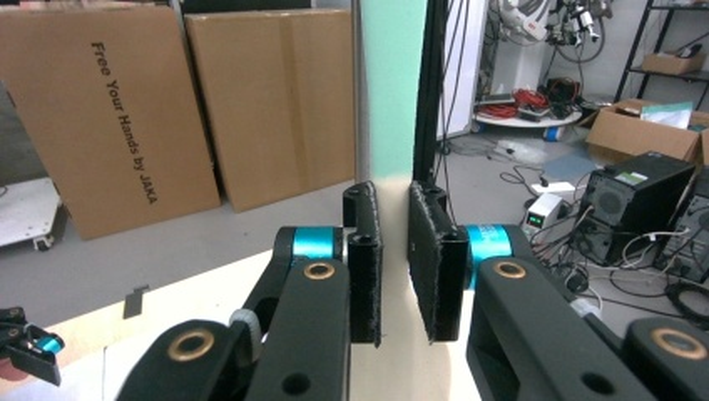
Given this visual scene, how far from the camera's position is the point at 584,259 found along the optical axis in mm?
1463

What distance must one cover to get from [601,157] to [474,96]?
0.891 m

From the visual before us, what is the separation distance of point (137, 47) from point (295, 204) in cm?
96.6

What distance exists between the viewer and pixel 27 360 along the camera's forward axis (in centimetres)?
25.6

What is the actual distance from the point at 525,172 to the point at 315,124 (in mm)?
1286

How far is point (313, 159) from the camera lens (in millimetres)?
1953

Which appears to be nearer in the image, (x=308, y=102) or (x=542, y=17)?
(x=308, y=102)

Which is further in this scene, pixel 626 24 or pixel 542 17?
pixel 626 24

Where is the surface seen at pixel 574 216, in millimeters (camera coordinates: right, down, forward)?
(982, 73, 1610)

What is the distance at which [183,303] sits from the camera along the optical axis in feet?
1.551

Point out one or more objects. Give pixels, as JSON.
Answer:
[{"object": "spatula", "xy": [385, 92]}]

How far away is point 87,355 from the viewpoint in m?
0.396

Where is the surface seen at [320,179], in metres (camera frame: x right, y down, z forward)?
(-0.188, -0.114, 2.031)

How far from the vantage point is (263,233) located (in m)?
1.709

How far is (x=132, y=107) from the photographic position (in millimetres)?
1498

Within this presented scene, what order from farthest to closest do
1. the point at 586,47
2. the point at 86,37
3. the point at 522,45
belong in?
1. the point at 586,47
2. the point at 522,45
3. the point at 86,37

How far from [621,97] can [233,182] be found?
2.757 m

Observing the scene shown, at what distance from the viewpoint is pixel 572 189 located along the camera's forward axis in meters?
1.795
